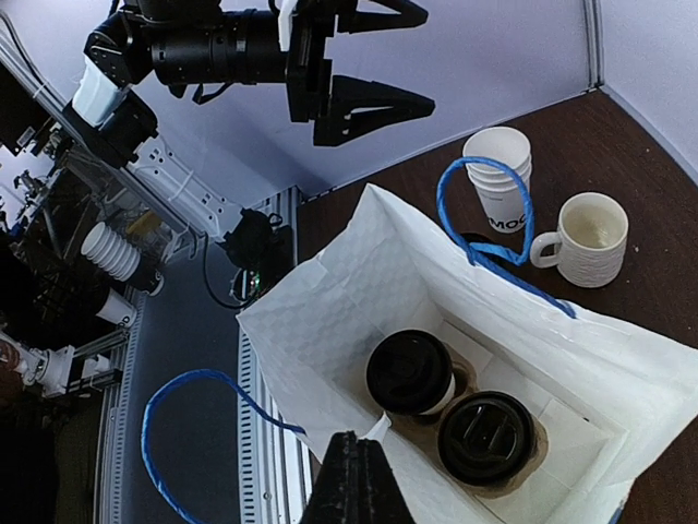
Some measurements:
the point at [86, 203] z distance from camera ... 130.4 in
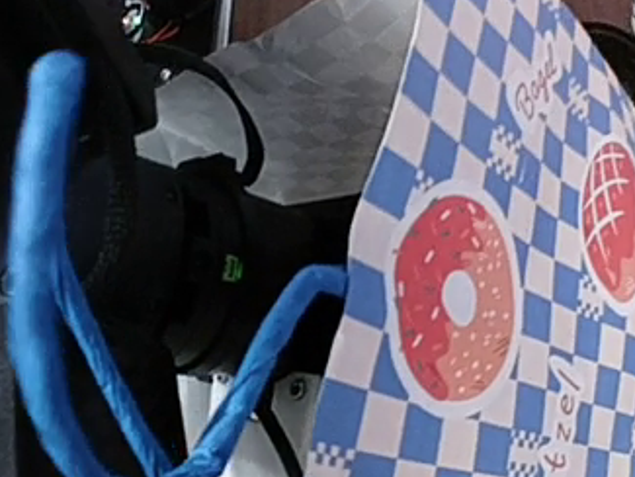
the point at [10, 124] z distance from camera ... 4.0 in
